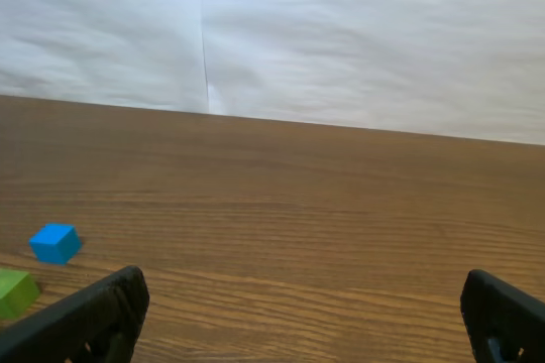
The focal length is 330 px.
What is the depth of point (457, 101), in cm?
58.3
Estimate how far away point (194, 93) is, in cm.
62.2
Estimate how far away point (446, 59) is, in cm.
54.5
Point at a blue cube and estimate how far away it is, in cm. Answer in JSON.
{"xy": [55, 242], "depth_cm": 30.0}
